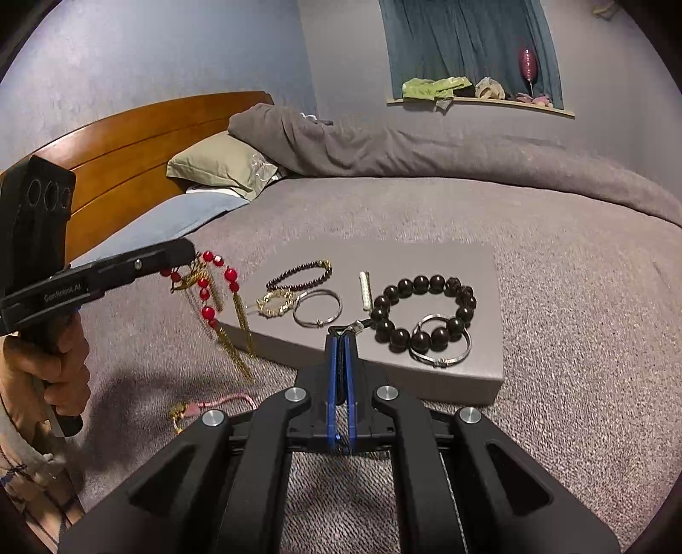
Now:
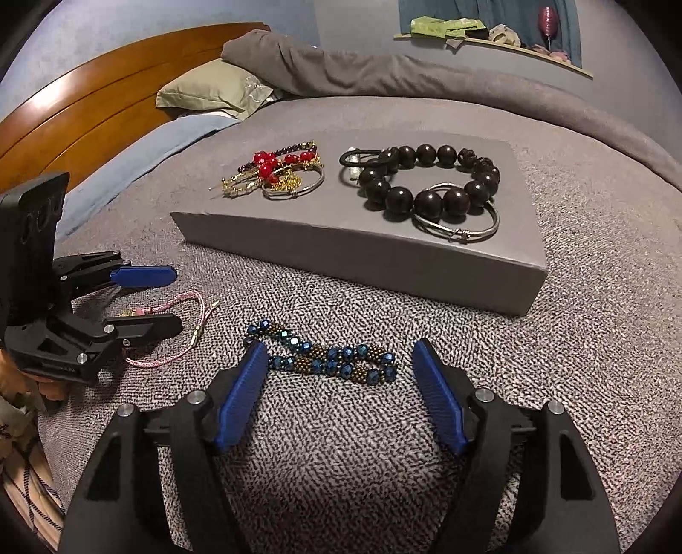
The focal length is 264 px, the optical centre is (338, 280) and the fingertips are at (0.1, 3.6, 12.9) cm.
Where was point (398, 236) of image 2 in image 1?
[399, 364]
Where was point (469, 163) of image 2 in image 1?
[454, 290]
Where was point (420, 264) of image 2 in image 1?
[415, 380]
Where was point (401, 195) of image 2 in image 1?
[401, 336]
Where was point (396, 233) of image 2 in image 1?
[397, 362]
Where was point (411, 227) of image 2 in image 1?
[408, 357]
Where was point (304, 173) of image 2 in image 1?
[325, 299]
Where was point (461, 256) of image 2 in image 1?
[442, 376]
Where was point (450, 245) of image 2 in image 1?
[434, 370]
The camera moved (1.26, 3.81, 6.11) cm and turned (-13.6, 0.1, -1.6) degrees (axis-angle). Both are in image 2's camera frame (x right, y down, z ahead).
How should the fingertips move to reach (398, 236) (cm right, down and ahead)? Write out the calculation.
In image 1: (399, 364)
Lens distortion: too large to triangulate
Depth by eye ~ 12.0 cm
Right of the camera = (x - centre x) * depth / focal length = (398 - 338) * 12.0 / 264 = 2.7 cm
Down from the camera = (y - centre y) * depth / focal length = (236 - 280) * 12.0 / 264 = -2.0 cm
Offset = (right, down, depth) - fingertips = (2.7, -2.0, 12.0) - (0.1, 3.6, 12.9) = (2.6, -5.6, -0.9) cm
Between the fingers? no
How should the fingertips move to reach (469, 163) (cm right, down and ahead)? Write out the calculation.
In image 1: (454, 290)
Lens distortion: too large to triangulate
Depth by eye ~ 14.5 cm
Right of the camera ~ 8.6 cm
Down from the camera ~ -7.6 cm
Offset = (right, down, depth) - fingertips = (8.6, -7.6, 14.5) - (0.1, 3.6, 12.9) = (8.5, -11.2, 1.6) cm
Between the fingers? no
